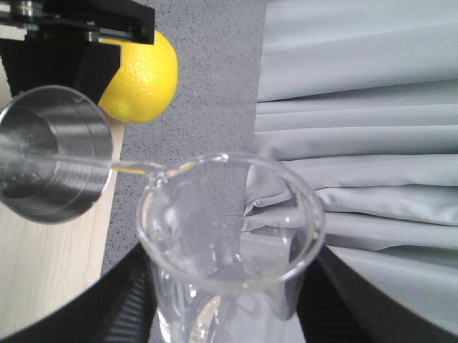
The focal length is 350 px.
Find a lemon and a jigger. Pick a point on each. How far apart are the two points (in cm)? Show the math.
Lemon: at (139, 93), depth ≈ 24.9 cm
Jigger: at (48, 121), depth ≈ 12.7 cm
Difference in the image plane ≈ 3.5 cm
Depth difference = 24.9 - 12.7 = 12.2 cm
Straight-line distance = sqrt(difference in the image plane^2 + depth difference^2) = sqrt(3.5^2 + 12.2^2) = 12.7 cm
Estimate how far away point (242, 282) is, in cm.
6.6
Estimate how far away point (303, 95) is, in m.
0.606
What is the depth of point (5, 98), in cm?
22.5
